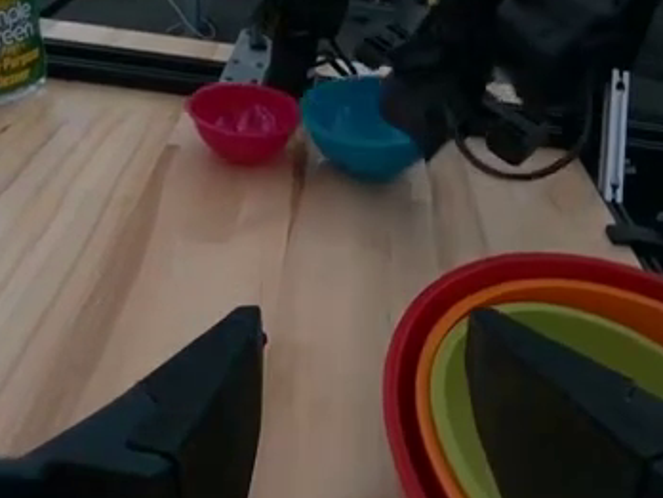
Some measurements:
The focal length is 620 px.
Input: In terms of depth, which comes first from the camera: the surface at (534, 411) or the surface at (336, 184)?
Output: surface at (534, 411)
Input: i need the depth for the surface at (151, 149)
Use cm. Digits only.
Output: 63.4
Input: Next, the distance between the surface at (608, 163) and the surface at (319, 144). Use cm. Digits only.
Output: 33.9
Input: How much distance separates the camera from the surface at (172, 134) in cm? Digits only.
Output: 66.5
Input: Depth of the surface at (319, 144) from the viewer in cm? Digits only.
Output: 61.5
Input: Range to the surface at (608, 163) in cm? Digits only.
Output: 70.2
Input: Tell me the distance between the camera and the surface at (82, 149). Use cm. Digits only.
Output: 61.4
Input: What is the true 3D distance from the surface at (172, 134) to the surface at (82, 149) in cm? Digits only.
Output: 9.6
